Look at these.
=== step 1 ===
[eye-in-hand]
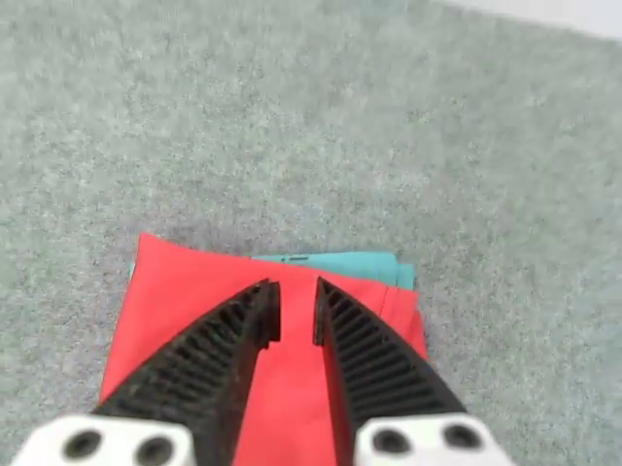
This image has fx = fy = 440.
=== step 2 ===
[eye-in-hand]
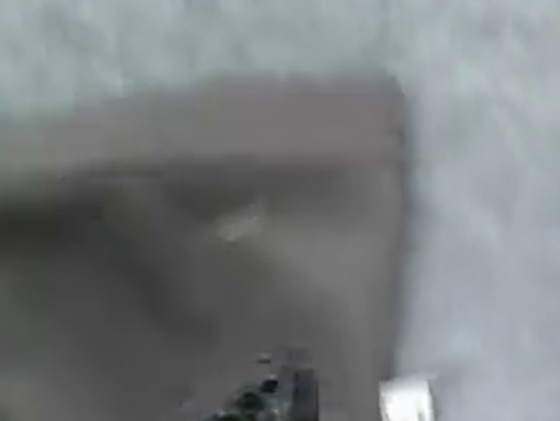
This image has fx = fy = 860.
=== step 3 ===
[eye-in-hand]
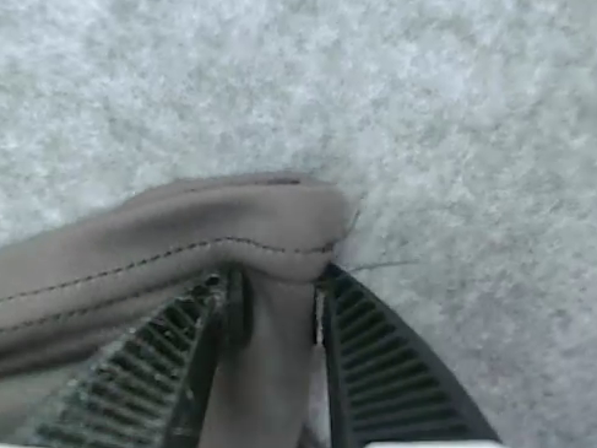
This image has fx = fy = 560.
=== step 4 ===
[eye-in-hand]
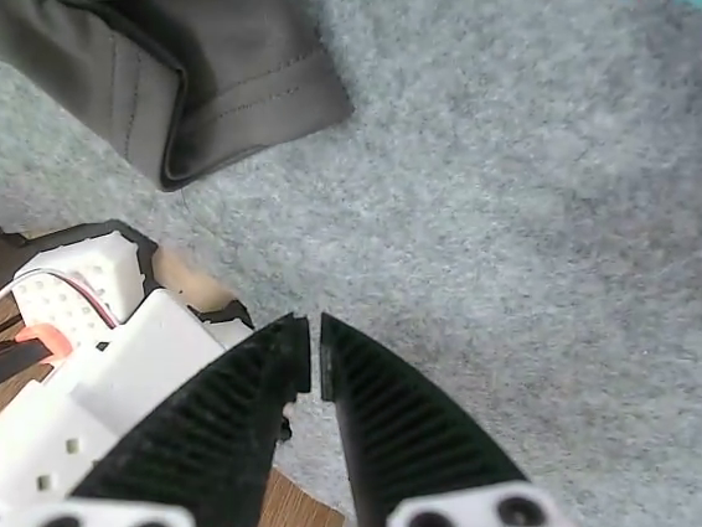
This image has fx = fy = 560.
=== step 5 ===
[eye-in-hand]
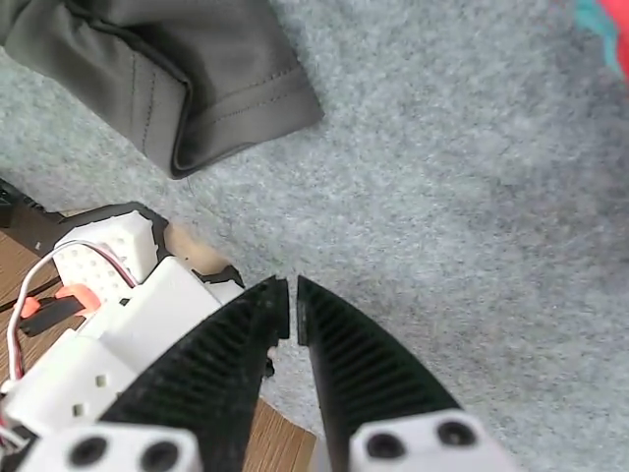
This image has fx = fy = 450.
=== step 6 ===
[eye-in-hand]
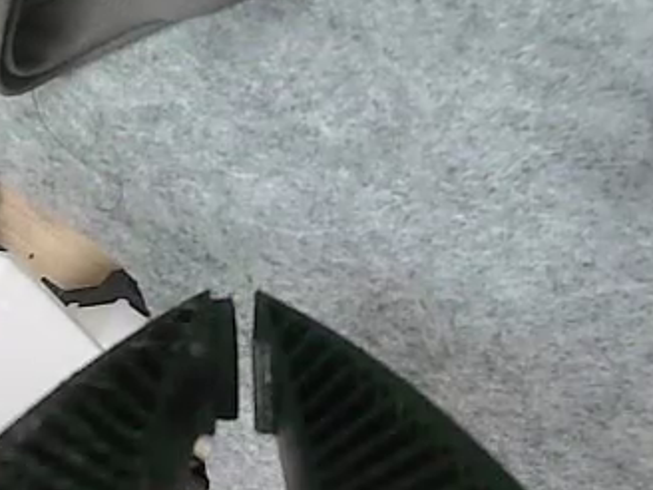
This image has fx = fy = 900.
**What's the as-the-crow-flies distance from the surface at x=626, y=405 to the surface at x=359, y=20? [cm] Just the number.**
9.9

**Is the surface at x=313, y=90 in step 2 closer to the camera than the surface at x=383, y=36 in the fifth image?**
nope

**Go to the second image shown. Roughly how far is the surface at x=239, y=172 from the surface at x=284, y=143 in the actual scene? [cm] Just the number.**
1.2

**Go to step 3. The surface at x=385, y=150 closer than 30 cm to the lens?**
yep

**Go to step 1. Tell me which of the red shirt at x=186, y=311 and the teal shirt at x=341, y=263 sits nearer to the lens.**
red shirt

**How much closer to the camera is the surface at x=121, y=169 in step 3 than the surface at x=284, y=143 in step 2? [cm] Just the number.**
8.0

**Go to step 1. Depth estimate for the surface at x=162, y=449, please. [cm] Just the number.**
7.3

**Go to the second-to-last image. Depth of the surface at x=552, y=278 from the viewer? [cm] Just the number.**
16.3

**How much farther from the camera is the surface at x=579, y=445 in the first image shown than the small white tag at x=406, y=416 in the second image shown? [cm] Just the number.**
9.9

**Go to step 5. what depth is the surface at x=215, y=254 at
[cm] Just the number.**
20.9

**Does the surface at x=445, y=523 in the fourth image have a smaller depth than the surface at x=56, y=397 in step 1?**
yep

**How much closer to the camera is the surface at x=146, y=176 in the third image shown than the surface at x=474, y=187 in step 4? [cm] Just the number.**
4.1

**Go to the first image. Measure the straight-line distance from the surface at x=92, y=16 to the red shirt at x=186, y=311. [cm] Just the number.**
20.6

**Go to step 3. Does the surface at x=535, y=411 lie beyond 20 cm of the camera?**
nope

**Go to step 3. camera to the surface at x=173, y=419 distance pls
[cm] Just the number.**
9.0

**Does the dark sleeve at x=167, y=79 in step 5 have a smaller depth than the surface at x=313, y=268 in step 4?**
yep

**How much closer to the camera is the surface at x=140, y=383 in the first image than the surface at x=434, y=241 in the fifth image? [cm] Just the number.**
8.0

